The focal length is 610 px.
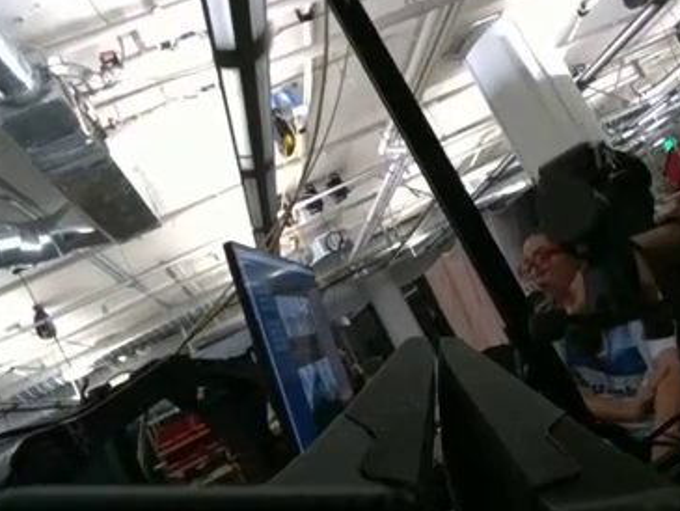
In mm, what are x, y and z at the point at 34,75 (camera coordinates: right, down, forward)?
(-1217, -718, 2483)

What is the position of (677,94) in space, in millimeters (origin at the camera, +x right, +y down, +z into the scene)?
(2570, -1229, 4417)

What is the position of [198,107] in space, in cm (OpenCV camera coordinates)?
(-76.6, -80.7, 334.5)

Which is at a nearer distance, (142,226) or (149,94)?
(149,94)

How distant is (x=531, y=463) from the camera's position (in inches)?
2.40

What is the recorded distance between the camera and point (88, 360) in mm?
4861

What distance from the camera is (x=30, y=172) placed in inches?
133.17

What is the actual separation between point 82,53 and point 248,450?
2473 millimetres

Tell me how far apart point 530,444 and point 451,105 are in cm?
474.6

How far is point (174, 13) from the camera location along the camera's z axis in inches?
106.85

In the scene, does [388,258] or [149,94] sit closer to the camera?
[149,94]

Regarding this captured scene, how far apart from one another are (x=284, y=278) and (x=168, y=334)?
4.142 metres

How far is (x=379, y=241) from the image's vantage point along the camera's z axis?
16.714ft

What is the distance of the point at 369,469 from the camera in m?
0.061

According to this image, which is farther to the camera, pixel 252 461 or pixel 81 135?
pixel 81 135

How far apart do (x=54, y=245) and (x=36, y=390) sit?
166.5 cm

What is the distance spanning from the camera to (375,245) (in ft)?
16.659

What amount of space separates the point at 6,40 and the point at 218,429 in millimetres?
2068

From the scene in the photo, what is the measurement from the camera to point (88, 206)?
3.299 m

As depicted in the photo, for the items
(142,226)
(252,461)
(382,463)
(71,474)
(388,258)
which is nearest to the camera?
(382,463)

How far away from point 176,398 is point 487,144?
14.288 feet

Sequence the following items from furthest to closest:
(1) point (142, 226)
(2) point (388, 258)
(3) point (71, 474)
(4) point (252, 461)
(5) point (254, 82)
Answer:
(2) point (388, 258)
(1) point (142, 226)
(5) point (254, 82)
(4) point (252, 461)
(3) point (71, 474)

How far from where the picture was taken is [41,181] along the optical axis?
3.489m
